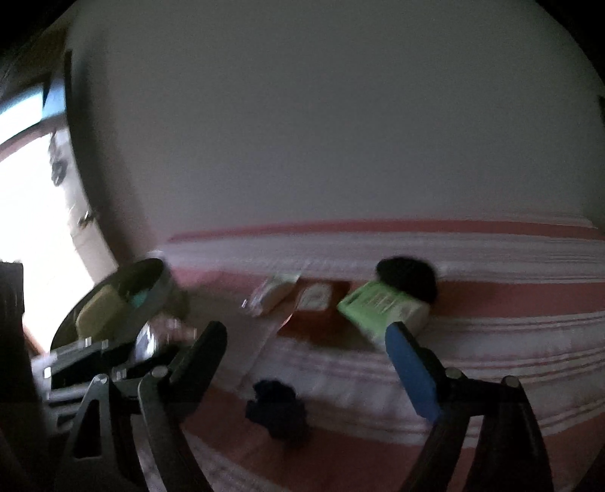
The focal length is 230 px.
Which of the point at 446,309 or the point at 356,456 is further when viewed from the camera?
the point at 446,309

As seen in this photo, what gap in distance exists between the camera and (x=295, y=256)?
13.19 inches

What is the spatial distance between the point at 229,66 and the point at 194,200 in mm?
354

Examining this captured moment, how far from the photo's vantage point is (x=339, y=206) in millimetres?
429

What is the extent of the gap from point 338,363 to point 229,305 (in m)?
0.156

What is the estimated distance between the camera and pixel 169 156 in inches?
20.13

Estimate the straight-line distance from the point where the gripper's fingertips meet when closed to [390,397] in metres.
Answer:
0.080

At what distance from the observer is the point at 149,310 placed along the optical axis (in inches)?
8.74

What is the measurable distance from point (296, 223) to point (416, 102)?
313 mm

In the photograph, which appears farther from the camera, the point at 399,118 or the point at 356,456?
the point at 399,118

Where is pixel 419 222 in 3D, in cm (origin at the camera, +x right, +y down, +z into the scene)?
(17.9, -6.0, 33.2)

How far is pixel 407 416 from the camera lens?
0.115m

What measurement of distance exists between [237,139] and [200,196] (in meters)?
0.200

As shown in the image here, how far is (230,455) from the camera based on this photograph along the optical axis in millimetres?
114

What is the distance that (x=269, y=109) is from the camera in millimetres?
361

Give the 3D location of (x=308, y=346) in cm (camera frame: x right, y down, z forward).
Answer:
(0.4, 7.3, 19.2)

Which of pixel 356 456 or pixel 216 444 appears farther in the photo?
pixel 216 444

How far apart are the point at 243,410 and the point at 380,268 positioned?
0.172m

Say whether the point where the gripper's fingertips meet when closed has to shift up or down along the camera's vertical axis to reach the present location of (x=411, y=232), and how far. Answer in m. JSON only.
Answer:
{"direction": "up", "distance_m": 0.078}

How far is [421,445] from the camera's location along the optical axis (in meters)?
0.094

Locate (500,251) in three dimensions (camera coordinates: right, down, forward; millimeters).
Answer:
(243, -11, 214)

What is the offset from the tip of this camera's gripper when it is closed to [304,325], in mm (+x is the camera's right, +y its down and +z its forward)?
(-1, 20, 71)

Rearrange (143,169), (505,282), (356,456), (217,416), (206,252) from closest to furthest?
(356,456), (217,416), (505,282), (206,252), (143,169)

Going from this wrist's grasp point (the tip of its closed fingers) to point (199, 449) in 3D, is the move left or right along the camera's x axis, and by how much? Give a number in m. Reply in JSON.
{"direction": "left", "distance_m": 0.079}

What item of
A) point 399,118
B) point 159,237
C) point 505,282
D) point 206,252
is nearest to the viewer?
point 505,282

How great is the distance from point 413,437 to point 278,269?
0.256 metres

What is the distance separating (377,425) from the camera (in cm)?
11.7
